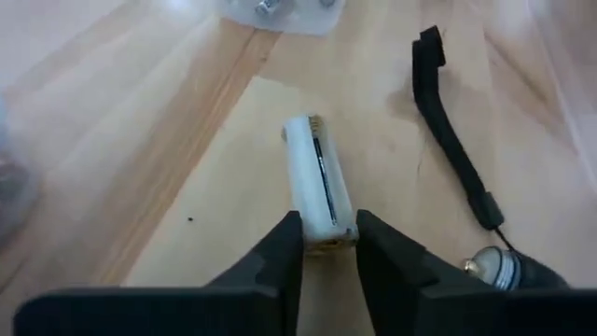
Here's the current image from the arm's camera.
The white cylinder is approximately 0.019 meters in width.
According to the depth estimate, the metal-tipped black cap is 0.097 meters from the camera.
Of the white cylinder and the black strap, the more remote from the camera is the black strap.
